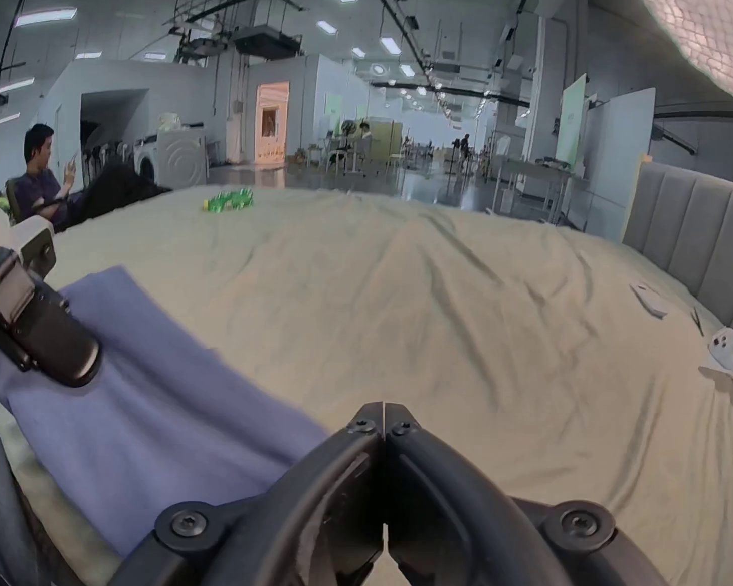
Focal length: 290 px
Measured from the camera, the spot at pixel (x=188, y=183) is 90.1 in away.
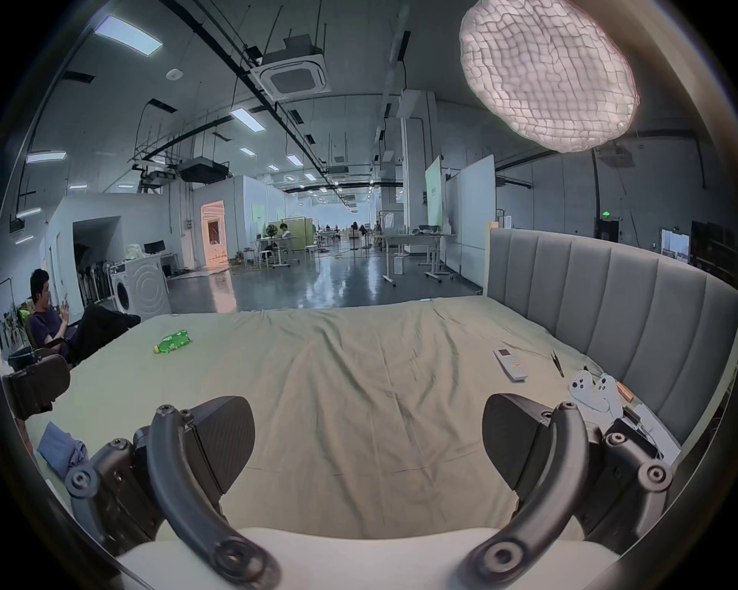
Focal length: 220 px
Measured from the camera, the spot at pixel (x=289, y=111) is 185.0 in away.
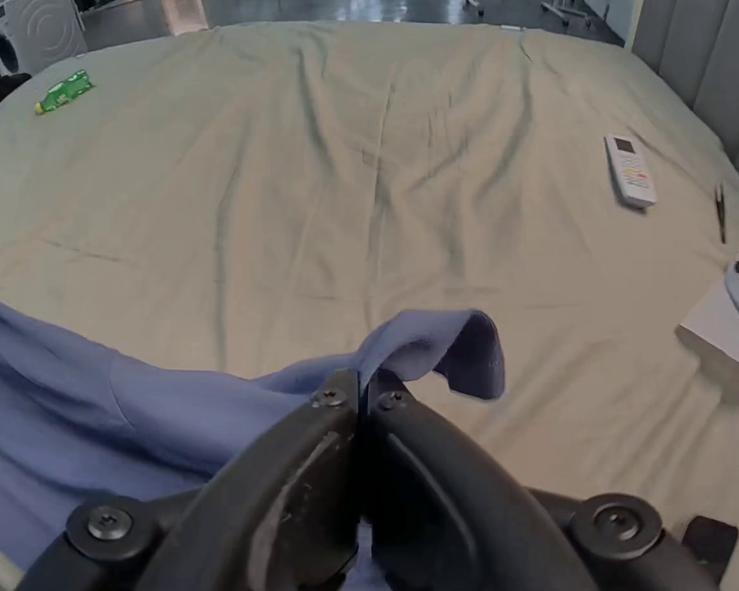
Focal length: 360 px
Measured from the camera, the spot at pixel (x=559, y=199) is 14.0 in away.
